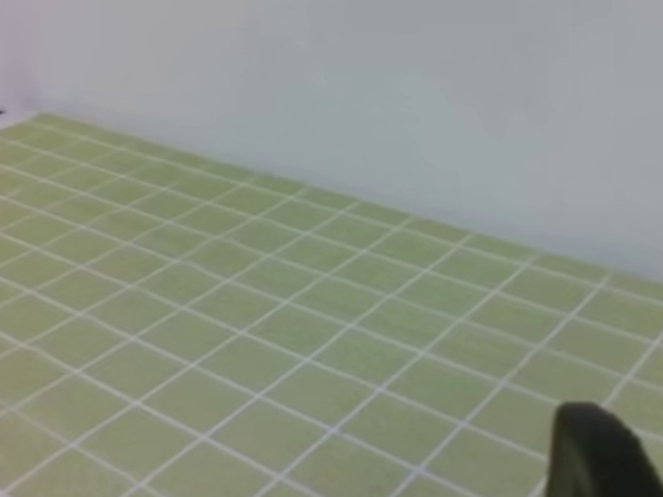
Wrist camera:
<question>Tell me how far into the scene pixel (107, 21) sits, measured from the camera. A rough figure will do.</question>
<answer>77cm</answer>
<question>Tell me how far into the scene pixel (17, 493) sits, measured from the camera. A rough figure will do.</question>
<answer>40cm</answer>
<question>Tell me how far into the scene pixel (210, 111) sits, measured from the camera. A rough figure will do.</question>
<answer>73cm</answer>
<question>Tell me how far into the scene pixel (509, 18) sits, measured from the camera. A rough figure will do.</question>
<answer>54cm</answer>
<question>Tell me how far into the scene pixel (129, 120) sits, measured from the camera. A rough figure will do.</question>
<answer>80cm</answer>
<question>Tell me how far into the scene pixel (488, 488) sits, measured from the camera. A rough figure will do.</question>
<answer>39cm</answer>
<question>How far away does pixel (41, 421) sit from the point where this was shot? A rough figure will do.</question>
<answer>44cm</answer>
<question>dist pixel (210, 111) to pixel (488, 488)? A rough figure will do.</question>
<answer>44cm</answer>
